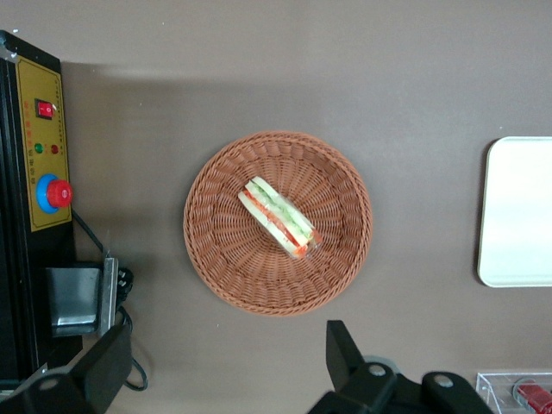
How far from the camera would you say the sandwich at column 278, row 216 is? A rough figure will do. Tell me briefly.

Approximately 51 cm.

Depth estimate for the spot at column 530, row 366, please. A rough figure will do. Tell me briefly.

Depth: 62 cm.

How distant is the round orange-brown basket at column 224, row 255 from the sandwich at column 278, row 216? A rough figure will do. Tell me briefly.

Straight line: 13 cm.

Let me know the depth of the round orange-brown basket at column 224, row 255. A rough figure will do. Answer in a sentence.

The depth is 57 cm.

Guess how far the cream tray at column 517, row 216 is from the lens. A rough figure will do. Answer in a sentence.

Its depth is about 58 cm.

